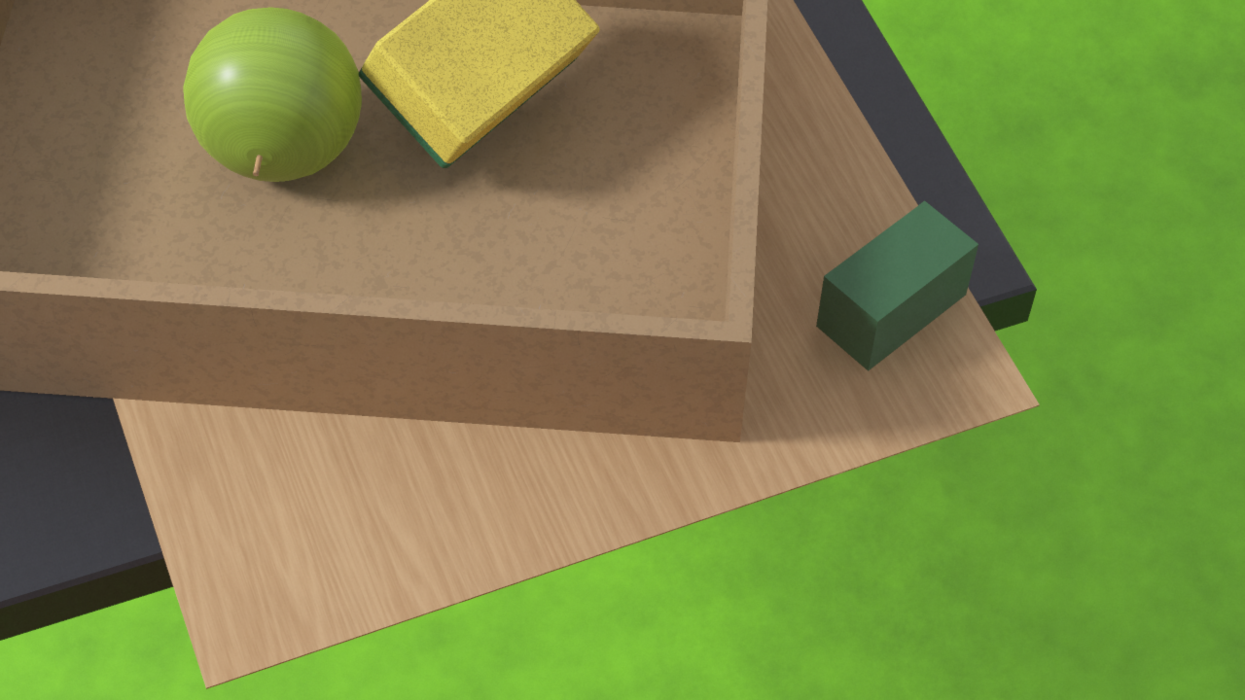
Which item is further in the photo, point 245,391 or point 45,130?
point 45,130

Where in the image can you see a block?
(896, 285)

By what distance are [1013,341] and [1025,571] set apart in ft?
0.840

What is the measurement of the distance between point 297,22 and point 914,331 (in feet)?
1.013

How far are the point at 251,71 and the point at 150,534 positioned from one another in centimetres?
20.7

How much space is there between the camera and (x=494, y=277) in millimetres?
993

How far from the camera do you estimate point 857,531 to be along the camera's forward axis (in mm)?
2009

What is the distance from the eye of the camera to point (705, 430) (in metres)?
0.942

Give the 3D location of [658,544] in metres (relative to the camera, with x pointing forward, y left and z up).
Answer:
(1.997, -0.033, -0.178)

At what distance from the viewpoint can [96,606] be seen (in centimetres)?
92.4

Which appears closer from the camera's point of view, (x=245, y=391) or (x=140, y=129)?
(x=245, y=391)

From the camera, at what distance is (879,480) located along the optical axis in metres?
2.041

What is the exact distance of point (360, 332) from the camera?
0.901 metres

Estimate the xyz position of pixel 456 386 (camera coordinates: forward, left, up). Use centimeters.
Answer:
(92.8, 7.0, -1.5)

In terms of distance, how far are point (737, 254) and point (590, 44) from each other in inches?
8.19

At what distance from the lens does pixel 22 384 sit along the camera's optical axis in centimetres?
95.2

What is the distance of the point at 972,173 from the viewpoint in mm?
2257

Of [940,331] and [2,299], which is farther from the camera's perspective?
[940,331]
